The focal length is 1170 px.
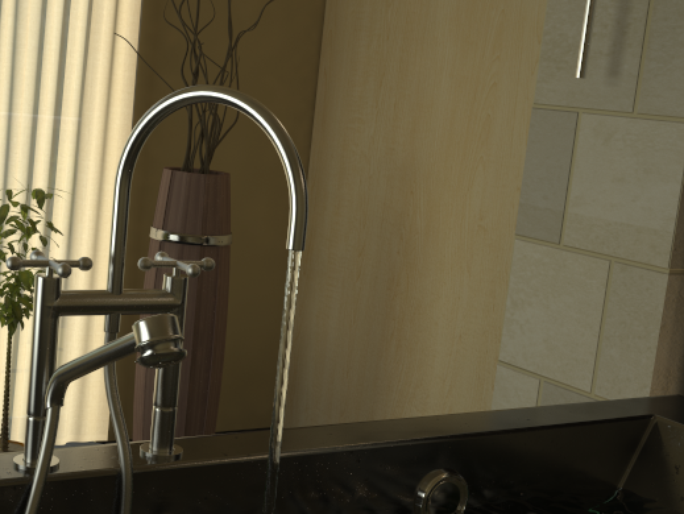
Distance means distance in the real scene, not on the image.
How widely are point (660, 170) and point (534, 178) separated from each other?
0.37m

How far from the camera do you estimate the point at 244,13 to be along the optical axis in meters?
3.86

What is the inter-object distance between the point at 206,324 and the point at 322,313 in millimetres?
1023

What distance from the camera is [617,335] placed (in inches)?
100

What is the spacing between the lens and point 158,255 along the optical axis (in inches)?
56.7

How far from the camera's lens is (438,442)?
5.44 feet

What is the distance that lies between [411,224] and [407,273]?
0.15 metres

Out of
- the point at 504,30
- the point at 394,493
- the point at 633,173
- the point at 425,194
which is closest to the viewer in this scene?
the point at 394,493

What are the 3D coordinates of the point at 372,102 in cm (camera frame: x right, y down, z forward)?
(10, -50, 381)

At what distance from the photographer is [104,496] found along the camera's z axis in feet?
4.48

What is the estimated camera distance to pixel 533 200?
2.76 metres

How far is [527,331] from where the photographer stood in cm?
277

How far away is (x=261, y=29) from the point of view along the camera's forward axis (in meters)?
3.91

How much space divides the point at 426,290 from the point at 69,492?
232 cm

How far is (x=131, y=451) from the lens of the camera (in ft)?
4.72

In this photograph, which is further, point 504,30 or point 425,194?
point 425,194

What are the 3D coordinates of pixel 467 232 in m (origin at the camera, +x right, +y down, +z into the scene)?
(0.37, -0.07, 3.43)

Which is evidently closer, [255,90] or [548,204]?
[548,204]

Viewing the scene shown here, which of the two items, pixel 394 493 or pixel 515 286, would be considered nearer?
pixel 394 493

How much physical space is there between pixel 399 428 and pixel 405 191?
2048 mm

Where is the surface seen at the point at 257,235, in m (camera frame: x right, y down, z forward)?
(-0.29, -0.07, 4.04)

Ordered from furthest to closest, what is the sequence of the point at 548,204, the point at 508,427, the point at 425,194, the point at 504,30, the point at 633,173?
the point at 425,194, the point at 504,30, the point at 548,204, the point at 633,173, the point at 508,427

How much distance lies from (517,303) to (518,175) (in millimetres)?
579
